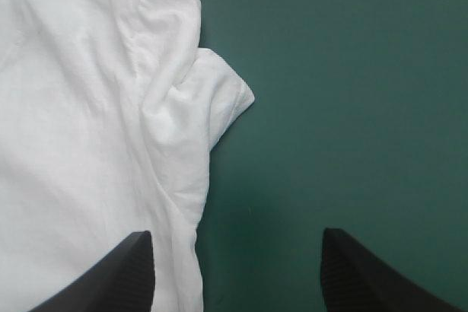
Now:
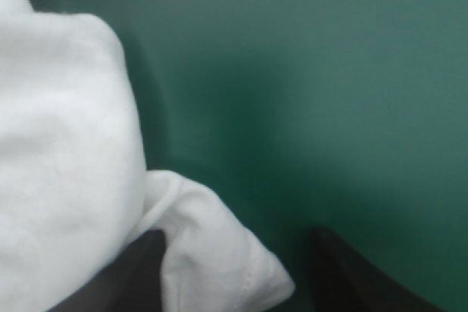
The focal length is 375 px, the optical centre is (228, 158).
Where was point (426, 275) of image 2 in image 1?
[308, 104]
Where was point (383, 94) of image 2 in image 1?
[290, 32]
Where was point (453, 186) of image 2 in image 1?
[317, 68]
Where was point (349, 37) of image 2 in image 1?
[278, 12]
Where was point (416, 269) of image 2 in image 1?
[304, 101]
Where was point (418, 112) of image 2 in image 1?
[303, 39]
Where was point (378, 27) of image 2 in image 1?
[288, 9]
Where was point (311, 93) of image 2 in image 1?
[264, 30]
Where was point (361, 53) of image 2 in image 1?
[282, 18]
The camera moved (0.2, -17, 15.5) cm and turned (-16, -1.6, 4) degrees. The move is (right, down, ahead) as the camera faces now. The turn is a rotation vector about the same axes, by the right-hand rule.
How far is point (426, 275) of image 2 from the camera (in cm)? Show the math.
Match in image 1: (308, 104)
Lens distortion: small
Corrected for the turn = (308, 104) rotated by (16, 1.6, -4) degrees = (318, -18)
Shift in y = -18 - 275 = -293 px
Pixels from centre = -18 - 158 = -176 px
Depth = (focal length * move down - pixels from centre * move ahead) / shift = (375 * (-17) - (-176) * 15.5) / (-293) = (-6375 - (-2728)) / (-293) = -3647 / (-293) = 12.4 cm
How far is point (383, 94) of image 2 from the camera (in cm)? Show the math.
Match in image 1: (290, 32)
Lens distortion: small
Corrected for the turn = (290, 32) rotated by (16, 1.6, -4) degrees = (297, -107)
Shift in y = -107 - 94 = -201 px
Pixels from centre = -107 - 158 = -265 px
Depth = (focal length * move down - pixels from centre * move ahead) / shift = (375 * (-17) - (-265) * 15.5) / (-201) = (-6375 - (-4107.5)) / (-201) = -2267.5 / (-201) = 11.3 cm
